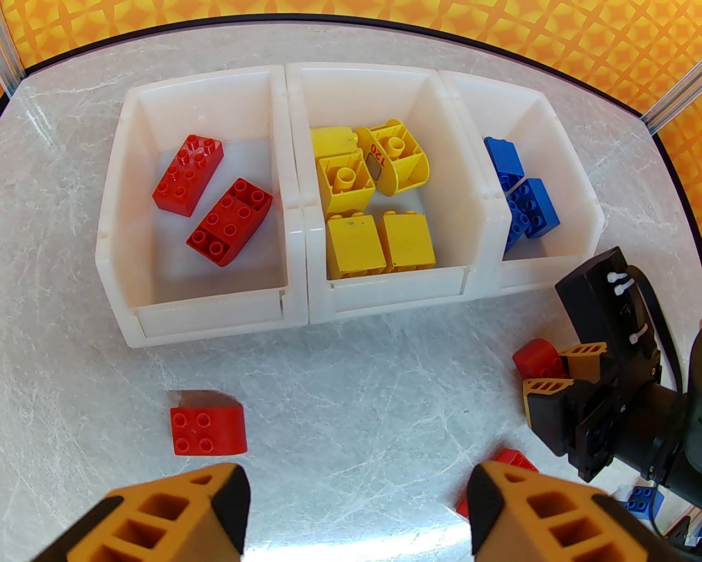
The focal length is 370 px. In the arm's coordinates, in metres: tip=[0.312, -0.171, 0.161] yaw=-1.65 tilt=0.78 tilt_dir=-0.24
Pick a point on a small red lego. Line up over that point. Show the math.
Small red lego: pixel (203, 432)
Spot straight below the gripper: (294, 428)
Gap right in the image ≈ -0.059 m
Gap up in the image ≈ -0.004 m
Image right, in the arm's axes = (cos(yaw), sin(yaw)) = (cos(-1.65), sin(-1.65)) = (-0.079, -0.997)
Image up, in the arm's axes = (-sin(yaw), cos(yaw)) = (0.997, -0.079)
Move = gap right × image right + gap up × image up = -0.059 × (-0.079, -0.997) + (-0.004) × (0.997, -0.079) = (0.001, 0.059) m
New position = tip + move = (0.312, -0.171) + (0.001, 0.059) = (0.313, -0.112) m
Distance to move = √(0.001² + 0.059²) = 0.059 m
Already lined up (within 0.02 m)? 0.059 ≥ 0.02, so no
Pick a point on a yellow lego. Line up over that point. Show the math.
Yellow lego: pixel (398, 164)
Spot straight below the gripper: (294, 428)
Gap right in the image ≈ 0.067 m
Gap up in the image ≈ 0.184 m
Image right, in the arm's axes = (cos(yaw), sin(yaw)) = (cos(-1.65), sin(-1.65)) = (-0.079, -0.997)
Image up, in the arm's axes = (-sin(yaw), cos(yaw)) = (0.997, -0.079)
Move = gap right × image right + gap up × image up = 0.067 × (-0.079, -0.997) + 0.184 × (0.997, -0.079) = (0.178, -0.081) m
New position = tip + move = (0.312, -0.171) + (0.178, -0.081) = (0.490, -0.252) m
Distance to move = √(0.178² + (-0.081)²) = 0.196 m
Already lined up (within 0.02 m)? 0.196 ≥ 0.02, so no
